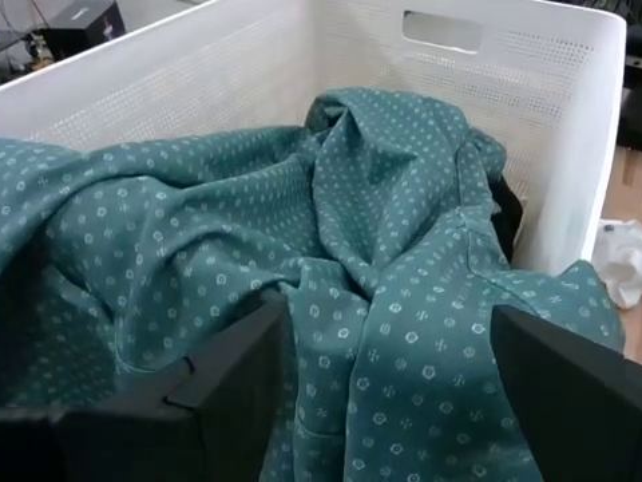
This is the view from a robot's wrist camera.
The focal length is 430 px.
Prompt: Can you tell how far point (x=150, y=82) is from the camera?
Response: ~31.5 cm.

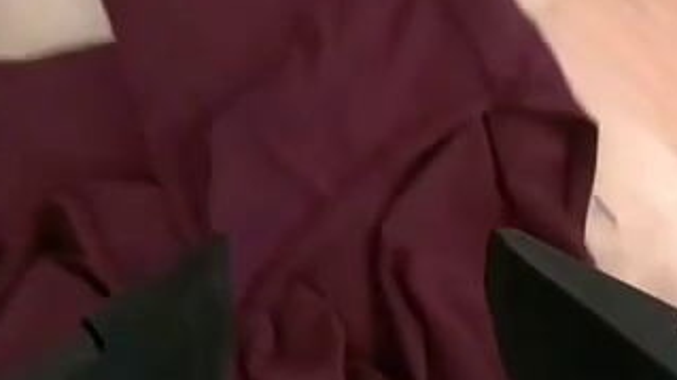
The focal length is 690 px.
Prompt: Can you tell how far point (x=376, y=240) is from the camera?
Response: ~19.2 cm.

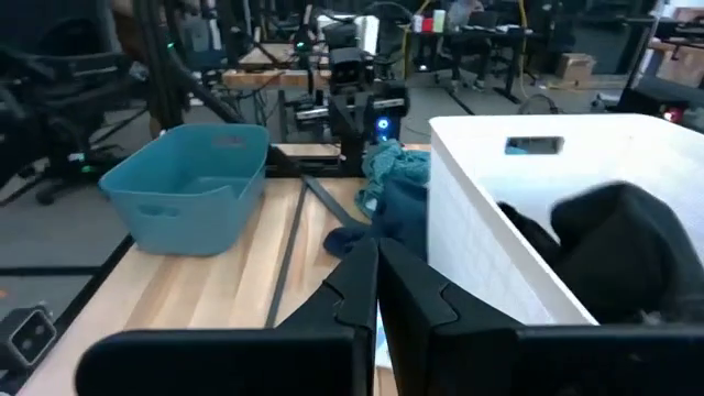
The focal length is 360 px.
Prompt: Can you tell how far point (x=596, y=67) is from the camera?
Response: ~472.3 cm.

